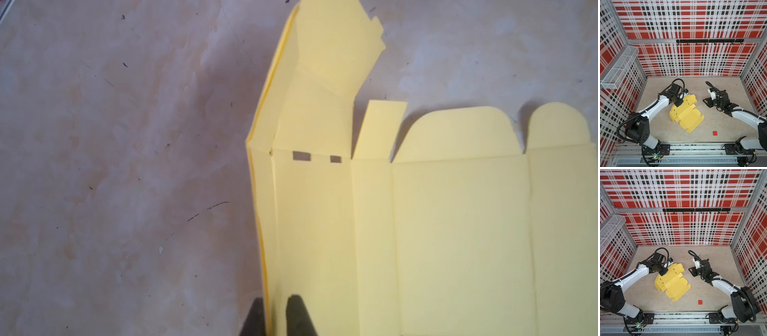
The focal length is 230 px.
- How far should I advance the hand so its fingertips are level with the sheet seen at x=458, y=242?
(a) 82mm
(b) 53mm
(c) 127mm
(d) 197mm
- (a) 82mm
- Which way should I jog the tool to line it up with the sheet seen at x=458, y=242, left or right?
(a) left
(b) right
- (b) right
